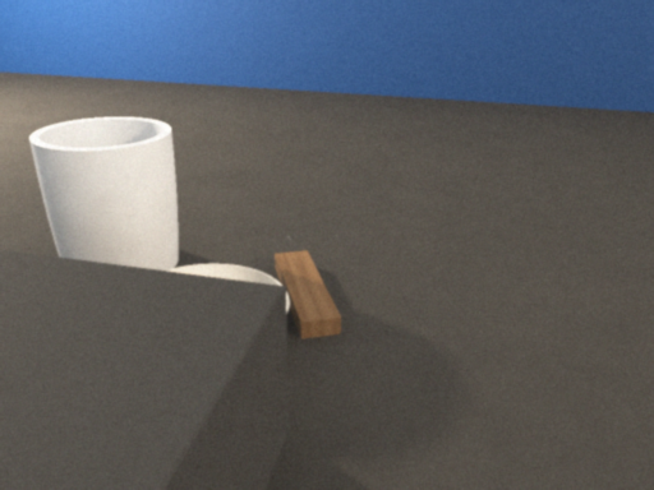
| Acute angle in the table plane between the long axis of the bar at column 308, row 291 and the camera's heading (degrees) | 15° |
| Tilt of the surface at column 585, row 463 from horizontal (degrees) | 0° |
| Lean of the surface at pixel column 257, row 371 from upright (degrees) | 0° |
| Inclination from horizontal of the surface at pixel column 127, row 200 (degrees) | 88° |
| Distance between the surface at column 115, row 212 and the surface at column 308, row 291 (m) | 0.12 metres |
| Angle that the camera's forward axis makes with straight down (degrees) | 65° |
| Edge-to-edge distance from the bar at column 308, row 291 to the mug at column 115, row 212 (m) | 0.07 metres |
